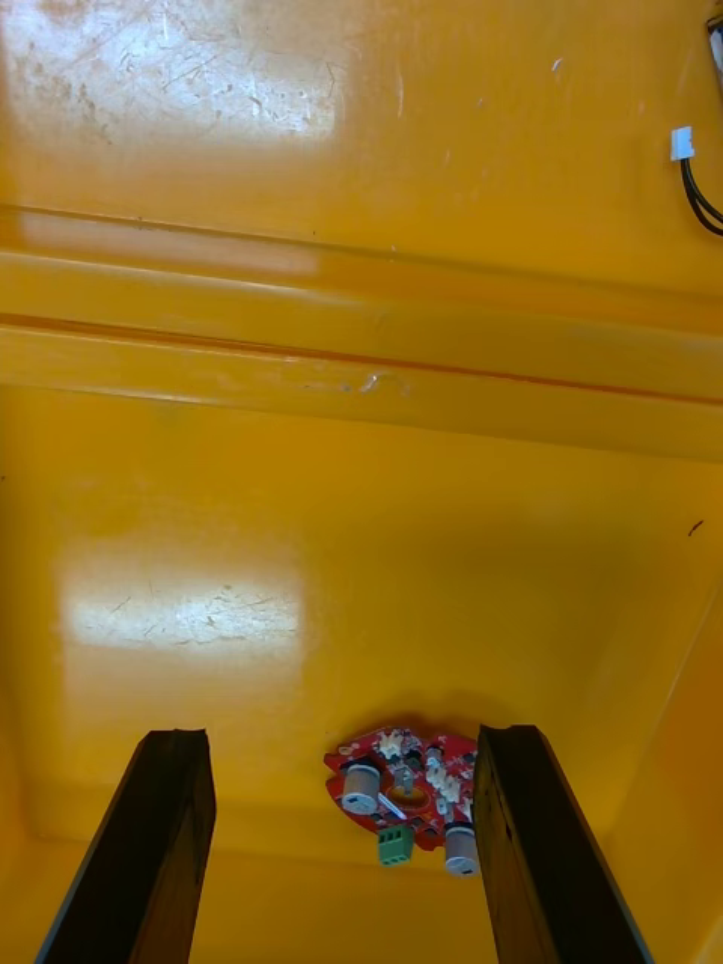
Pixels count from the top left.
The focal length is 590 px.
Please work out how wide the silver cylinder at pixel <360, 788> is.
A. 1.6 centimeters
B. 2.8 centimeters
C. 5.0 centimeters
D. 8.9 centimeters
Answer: A
